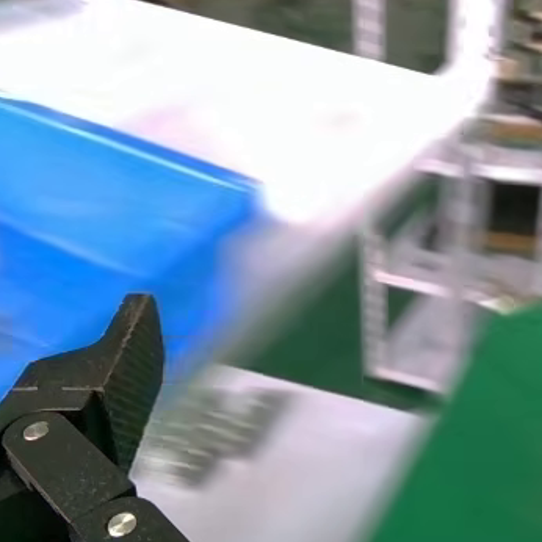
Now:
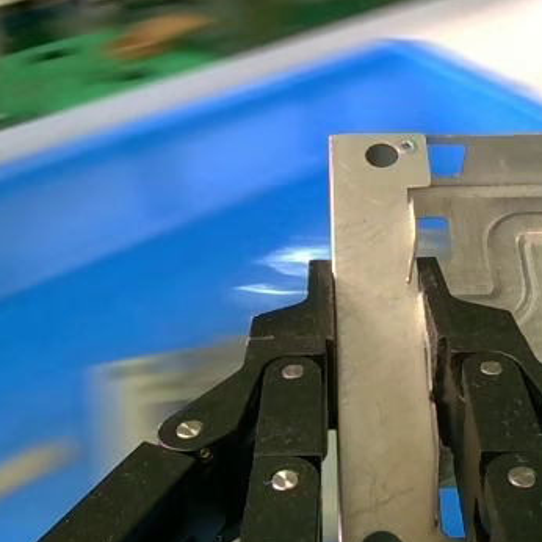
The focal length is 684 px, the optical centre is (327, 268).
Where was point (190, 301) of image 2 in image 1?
out of view
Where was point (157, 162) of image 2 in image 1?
out of view
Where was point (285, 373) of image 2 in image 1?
on the gripper
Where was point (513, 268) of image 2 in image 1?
out of view
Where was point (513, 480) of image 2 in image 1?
on the gripper
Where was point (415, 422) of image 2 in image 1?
out of view
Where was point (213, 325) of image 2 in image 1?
out of view
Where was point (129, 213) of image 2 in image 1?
out of view
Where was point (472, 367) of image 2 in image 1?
on the gripper
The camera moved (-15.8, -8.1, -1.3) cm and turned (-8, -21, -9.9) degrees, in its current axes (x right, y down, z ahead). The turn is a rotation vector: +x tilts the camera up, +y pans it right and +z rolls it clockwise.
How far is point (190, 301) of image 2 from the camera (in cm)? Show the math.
Same point in image 1: out of view, so can't triangulate
Depth ≈ 37.6 cm
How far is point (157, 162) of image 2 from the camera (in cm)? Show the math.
Same point in image 1: out of view, so can't triangulate
Depth ≈ 40.6 cm
